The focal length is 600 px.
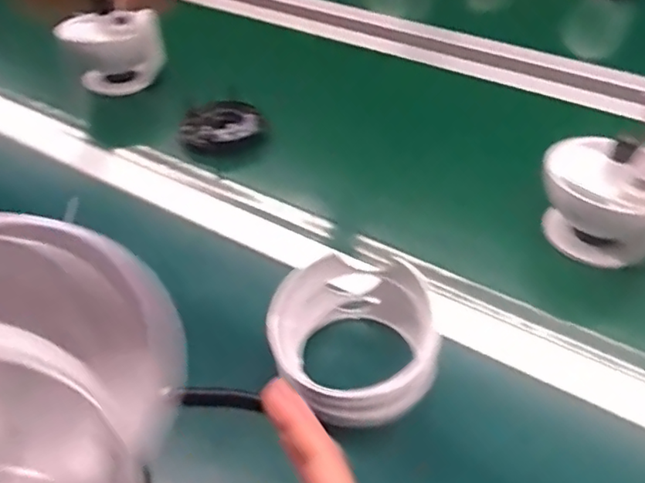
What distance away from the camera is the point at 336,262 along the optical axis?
0.466 meters

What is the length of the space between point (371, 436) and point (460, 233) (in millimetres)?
613

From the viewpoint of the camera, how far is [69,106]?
100.1cm

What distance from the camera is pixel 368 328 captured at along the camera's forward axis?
505mm

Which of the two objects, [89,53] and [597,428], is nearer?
[597,428]

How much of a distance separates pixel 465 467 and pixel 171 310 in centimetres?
25.7

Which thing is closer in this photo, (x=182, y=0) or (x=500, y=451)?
(x=500, y=451)

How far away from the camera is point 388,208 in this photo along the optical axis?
974 millimetres

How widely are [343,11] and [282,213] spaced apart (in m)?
0.427

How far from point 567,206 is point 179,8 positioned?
2.456ft

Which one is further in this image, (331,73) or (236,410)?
(331,73)

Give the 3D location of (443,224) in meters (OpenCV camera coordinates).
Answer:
(0.199, -0.027, 0.985)

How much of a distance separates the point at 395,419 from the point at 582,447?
0.133 meters

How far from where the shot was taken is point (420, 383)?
1.365ft

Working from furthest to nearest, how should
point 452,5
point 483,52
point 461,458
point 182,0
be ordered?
point 452,5 → point 182,0 → point 483,52 → point 461,458

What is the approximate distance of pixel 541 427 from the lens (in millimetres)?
427

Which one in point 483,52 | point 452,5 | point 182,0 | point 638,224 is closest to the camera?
point 638,224

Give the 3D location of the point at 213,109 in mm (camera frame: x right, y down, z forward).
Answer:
(-134, -162, 744)

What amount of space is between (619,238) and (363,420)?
0.954 feet

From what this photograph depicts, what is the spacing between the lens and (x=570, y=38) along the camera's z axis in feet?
3.804

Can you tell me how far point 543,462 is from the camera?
0.410 meters

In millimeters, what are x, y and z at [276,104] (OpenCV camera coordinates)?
(-72, -214, 941)

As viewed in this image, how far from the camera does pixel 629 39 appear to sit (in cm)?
108.1
